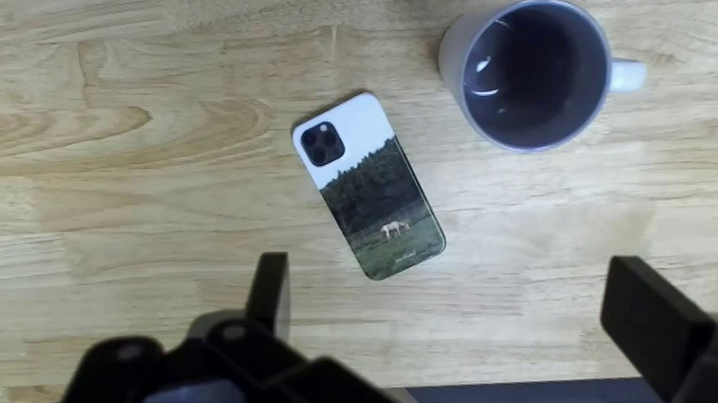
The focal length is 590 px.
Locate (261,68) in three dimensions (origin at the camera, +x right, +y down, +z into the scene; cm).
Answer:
(-7.4, -10.2, 44.8)

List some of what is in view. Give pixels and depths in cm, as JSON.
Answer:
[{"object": "phone", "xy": [374, 187], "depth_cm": 47.2}, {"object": "mug", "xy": [533, 74], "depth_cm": 43.4}]

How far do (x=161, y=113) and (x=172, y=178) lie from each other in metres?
0.054

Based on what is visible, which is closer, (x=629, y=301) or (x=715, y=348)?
(x=715, y=348)

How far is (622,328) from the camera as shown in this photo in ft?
0.501

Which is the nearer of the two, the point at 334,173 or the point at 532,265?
the point at 334,173

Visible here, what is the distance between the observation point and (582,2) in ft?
1.435

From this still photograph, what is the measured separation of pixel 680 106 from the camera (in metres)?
0.464

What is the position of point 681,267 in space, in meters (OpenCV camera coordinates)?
(0.275, 0.057, 0.512)

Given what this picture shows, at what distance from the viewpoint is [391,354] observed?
0.537 m

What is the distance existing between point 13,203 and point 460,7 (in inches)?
15.47

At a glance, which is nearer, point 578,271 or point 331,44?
point 331,44

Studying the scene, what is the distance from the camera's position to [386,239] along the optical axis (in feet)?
1.608

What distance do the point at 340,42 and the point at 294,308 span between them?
0.762 feet

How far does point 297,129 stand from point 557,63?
0.192m

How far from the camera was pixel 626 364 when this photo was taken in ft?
1.783

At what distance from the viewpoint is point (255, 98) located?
0.456 meters

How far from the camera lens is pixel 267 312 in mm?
125
